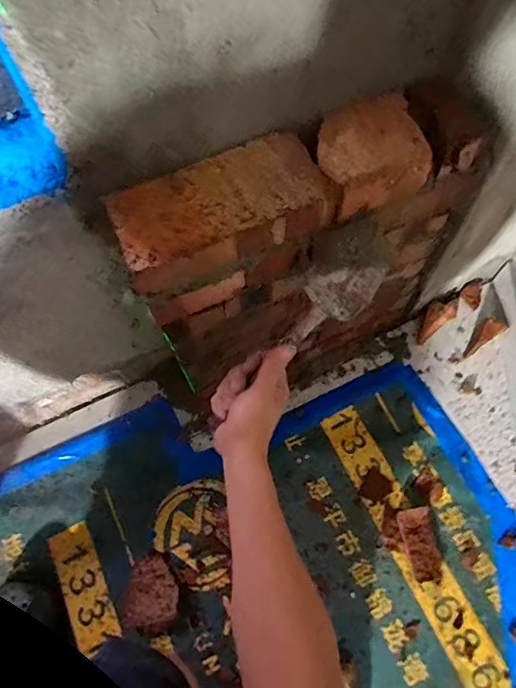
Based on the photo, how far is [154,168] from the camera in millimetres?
483

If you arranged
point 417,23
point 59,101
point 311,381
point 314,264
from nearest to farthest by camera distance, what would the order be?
point 59,101
point 417,23
point 314,264
point 311,381

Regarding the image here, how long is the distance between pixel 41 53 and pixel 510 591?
2.972 ft

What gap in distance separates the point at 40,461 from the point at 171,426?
9.13 inches

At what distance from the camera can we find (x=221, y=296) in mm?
542

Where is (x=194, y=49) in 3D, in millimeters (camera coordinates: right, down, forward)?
(-53, -245, 402)

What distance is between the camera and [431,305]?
0.918 m

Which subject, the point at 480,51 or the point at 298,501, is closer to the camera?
the point at 480,51

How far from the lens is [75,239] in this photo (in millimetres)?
522

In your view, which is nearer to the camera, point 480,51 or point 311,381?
point 480,51

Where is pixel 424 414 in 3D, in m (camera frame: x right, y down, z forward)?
(0.294, 0.124, 0.857)

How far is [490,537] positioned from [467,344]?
1.103 feet

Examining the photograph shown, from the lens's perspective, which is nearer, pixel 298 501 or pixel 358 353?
pixel 298 501

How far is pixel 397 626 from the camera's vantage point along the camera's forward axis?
73.5 cm

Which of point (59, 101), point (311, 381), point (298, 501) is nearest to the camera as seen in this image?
point (59, 101)

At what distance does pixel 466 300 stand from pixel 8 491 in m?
0.902

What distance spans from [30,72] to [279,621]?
0.506 meters

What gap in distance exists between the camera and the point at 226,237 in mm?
465

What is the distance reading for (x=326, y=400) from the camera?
0.875 m

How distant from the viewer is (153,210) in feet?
1.565

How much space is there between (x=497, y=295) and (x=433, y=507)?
431mm

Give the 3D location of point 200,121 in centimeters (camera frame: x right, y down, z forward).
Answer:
(-5.5, -21.4, 46.5)

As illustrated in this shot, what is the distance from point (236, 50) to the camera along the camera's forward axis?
42.0cm
